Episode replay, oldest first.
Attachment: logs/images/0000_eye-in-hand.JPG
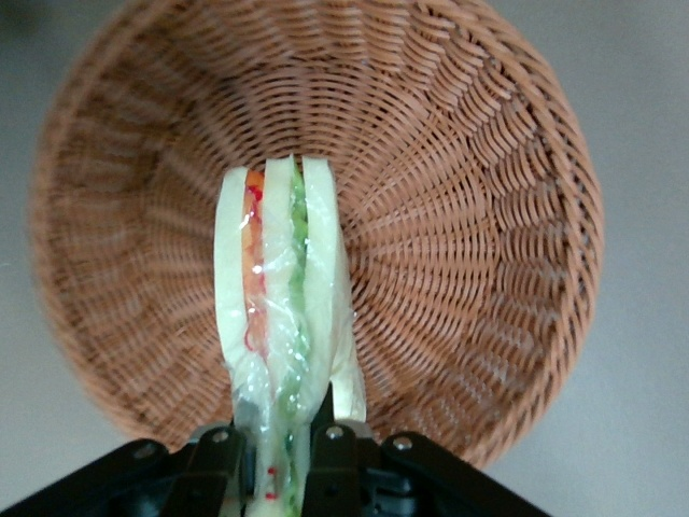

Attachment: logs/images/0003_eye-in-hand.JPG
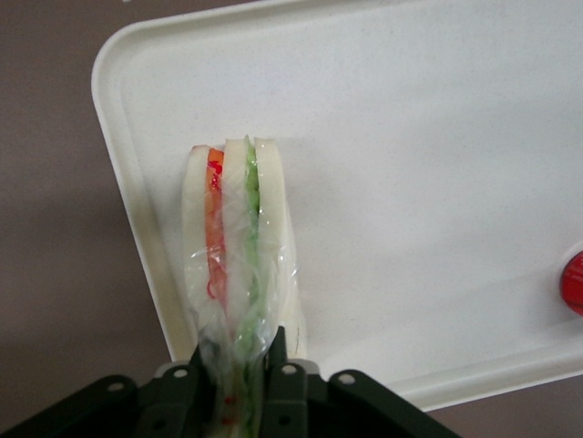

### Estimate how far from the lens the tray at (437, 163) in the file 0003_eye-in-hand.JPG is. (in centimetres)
22.0 centimeters.

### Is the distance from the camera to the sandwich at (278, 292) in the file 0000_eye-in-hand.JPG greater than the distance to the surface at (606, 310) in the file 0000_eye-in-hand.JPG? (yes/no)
No.

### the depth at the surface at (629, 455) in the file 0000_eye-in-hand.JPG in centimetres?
27.7 centimeters.

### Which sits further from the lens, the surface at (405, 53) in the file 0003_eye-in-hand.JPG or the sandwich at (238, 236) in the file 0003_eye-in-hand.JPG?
The surface at (405, 53) in the file 0003_eye-in-hand.JPG.

